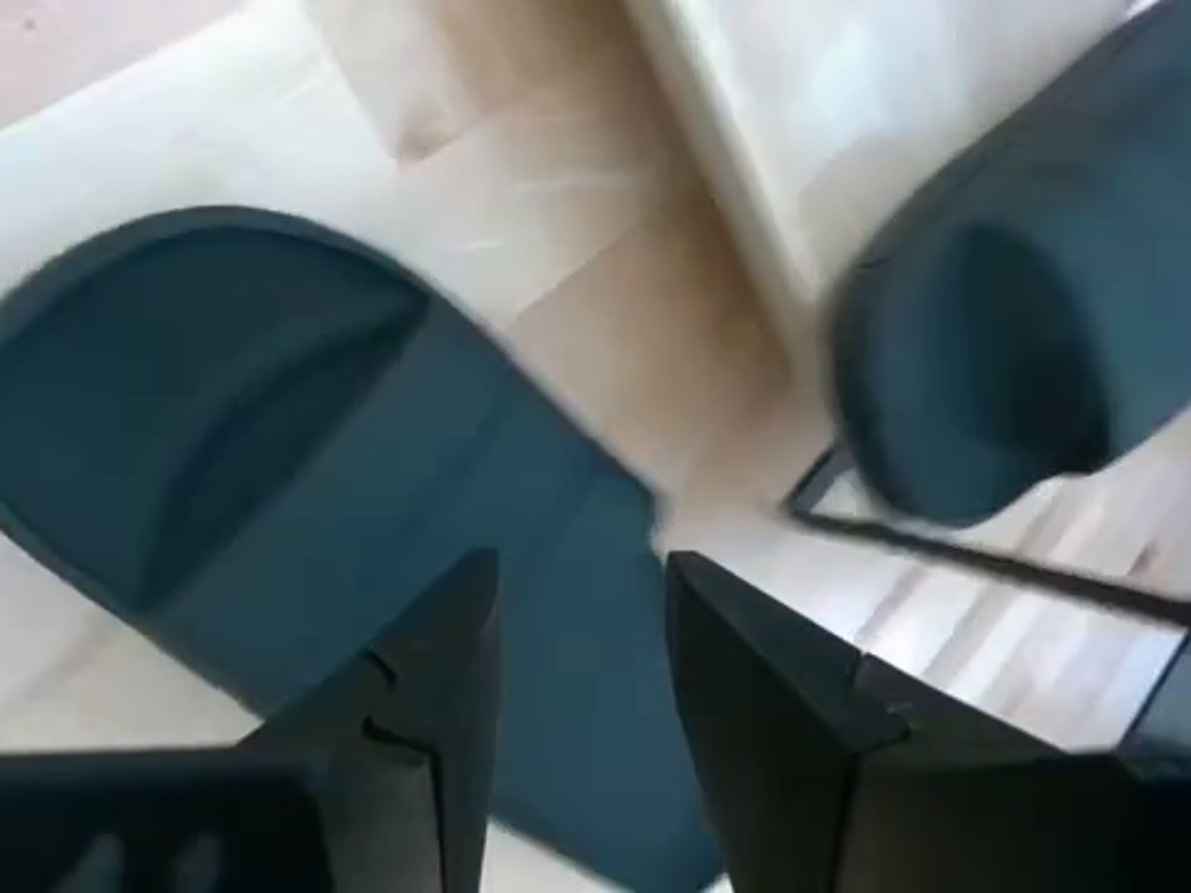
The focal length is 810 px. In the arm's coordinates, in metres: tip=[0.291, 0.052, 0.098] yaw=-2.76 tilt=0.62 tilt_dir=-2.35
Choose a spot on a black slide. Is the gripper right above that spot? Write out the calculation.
Black slide: at (249, 432)
Spot straight below the gripper: (366, 506)
Offset right in the image ≈ -0.023 m
Offset up in the image ≈ 0.017 m
Image right, in the arm's axes = (cos(yaw), sin(yaw)) = (cos(-2.76), sin(-2.76)) = (-0.928, -0.372)
Image up, in the arm's axes = (-sin(yaw), cos(yaw)) = (0.372, -0.928)
Move = offset right · image right + offset up · image up = -0.023 · (-0.928, -0.372) + 0.017 · (0.372, -0.928) = (0.028, -0.007) m
New position = tip + move = (0.291, 0.052) + (0.028, -0.007) = (0.319, 0.045) m
Distance to move = √(0.028² + (-0.007)²) = 0.029 m
Lined up (within 0.02 m)? 0.029 ≥ 0.02, so no
